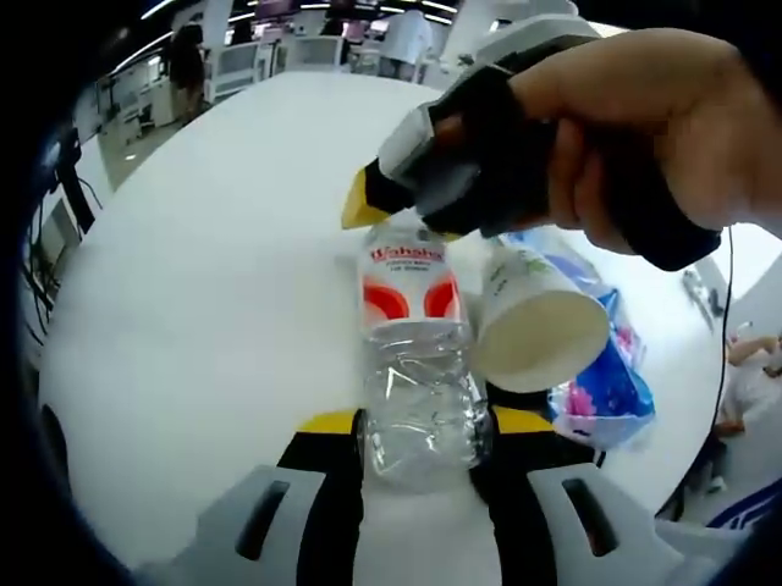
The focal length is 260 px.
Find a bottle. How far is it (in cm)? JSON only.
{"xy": [428, 420], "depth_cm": 9.4}
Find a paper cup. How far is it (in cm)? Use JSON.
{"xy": [541, 330], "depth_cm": 10.6}
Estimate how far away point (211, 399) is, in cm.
10.6
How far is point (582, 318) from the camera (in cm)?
10.1
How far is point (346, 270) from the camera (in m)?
0.179
